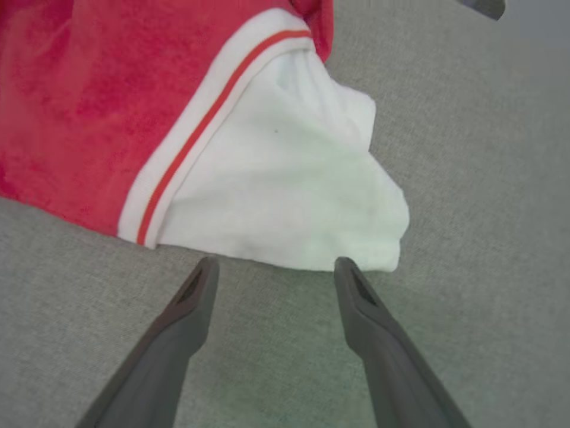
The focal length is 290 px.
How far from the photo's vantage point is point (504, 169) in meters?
0.186

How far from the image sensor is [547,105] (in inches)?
8.40

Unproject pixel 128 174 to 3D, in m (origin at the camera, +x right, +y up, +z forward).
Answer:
(-0.068, 0.017, 0.124)

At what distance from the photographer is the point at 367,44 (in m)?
0.191

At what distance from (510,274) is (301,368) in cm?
12.8

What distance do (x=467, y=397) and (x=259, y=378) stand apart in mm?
104

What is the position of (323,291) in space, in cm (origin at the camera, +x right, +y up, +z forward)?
(1.8, -3.8, 14.3)

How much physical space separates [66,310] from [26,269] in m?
0.027

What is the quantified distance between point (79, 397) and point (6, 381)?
0.107 ft

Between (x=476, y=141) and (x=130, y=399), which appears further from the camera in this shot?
(x=476, y=141)

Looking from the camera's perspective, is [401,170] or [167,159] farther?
[401,170]

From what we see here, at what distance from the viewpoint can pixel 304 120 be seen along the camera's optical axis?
0.425 ft

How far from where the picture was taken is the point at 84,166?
0.123 meters

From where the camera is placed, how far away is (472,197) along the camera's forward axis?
0.174 m

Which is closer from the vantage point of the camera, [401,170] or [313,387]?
[313,387]

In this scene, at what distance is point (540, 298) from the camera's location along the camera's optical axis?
0.550 feet

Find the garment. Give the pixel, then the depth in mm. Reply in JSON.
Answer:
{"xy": [72, 89], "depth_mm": 122}

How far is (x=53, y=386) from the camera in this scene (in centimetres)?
11.9
